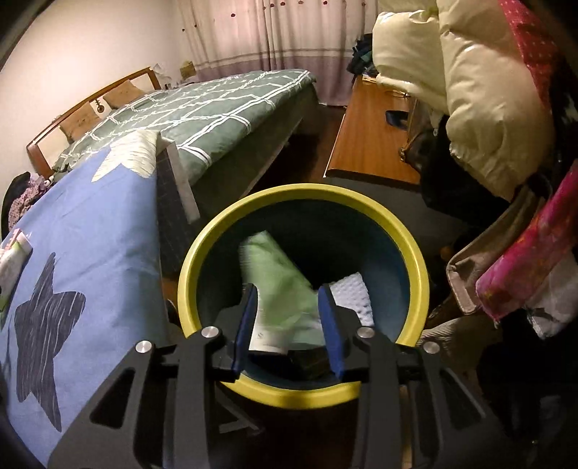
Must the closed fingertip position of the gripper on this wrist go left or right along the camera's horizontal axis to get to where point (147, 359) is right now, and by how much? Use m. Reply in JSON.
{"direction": "left", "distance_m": 0.049}

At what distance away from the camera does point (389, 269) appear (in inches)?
8.97

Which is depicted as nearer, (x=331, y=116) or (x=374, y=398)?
(x=374, y=398)

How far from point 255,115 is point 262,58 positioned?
7.032 ft

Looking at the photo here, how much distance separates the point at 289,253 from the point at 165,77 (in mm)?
3507

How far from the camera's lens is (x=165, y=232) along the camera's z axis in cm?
52.3

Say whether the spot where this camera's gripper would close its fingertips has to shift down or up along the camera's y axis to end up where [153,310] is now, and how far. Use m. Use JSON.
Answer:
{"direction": "down", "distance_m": 0.026}

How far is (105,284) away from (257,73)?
2.151m

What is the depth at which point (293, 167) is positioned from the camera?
167.8 cm

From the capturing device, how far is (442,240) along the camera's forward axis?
498 mm

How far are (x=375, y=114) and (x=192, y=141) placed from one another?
2.347ft

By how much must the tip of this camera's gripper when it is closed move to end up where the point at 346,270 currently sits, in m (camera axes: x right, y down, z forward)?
(0.083, 0.012, 0.175)

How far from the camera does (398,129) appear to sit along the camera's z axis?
650 millimetres

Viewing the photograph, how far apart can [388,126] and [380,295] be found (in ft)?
2.227

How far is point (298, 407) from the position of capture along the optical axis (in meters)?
0.118

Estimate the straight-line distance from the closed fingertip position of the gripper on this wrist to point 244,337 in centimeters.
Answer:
5.2

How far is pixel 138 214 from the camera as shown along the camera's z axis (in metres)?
0.208

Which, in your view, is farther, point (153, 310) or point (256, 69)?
point (256, 69)

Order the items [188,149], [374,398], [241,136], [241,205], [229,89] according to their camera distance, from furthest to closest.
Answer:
[229,89] → [241,136] → [188,149] → [241,205] → [374,398]

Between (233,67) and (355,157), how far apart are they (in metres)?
2.914

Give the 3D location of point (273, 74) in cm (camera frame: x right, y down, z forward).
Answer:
(-11.2, -136.1, 150.3)

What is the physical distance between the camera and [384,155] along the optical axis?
537mm

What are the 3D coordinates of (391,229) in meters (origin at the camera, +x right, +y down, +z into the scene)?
(0.111, -0.007, 0.217)

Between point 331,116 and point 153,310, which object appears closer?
point 153,310

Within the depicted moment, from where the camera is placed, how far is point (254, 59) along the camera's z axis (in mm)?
2196

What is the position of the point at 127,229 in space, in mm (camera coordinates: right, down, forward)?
(-164, -7, 186)

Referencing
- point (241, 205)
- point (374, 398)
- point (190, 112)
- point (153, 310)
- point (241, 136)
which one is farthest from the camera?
point (190, 112)
